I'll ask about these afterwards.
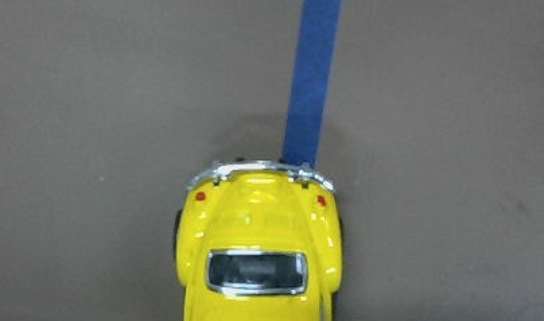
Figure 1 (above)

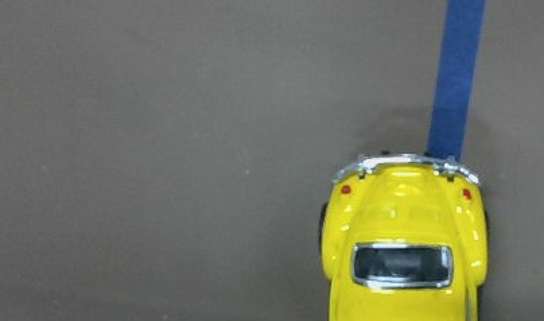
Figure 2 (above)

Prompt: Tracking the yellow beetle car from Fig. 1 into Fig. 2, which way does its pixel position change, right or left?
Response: right

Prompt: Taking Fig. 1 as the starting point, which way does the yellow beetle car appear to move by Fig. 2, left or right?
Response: right

